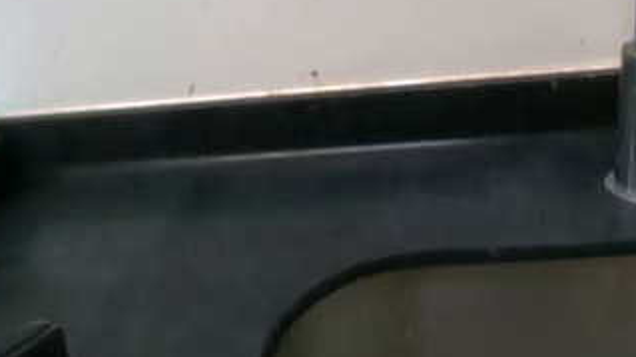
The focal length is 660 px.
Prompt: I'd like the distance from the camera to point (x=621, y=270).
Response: 0.379 metres

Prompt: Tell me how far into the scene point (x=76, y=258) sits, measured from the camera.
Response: 0.453 metres

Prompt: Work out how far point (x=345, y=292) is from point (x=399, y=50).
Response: 0.201 metres

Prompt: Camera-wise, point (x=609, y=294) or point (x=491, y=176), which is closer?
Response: point (x=609, y=294)

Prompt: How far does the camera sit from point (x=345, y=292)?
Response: 0.391 metres

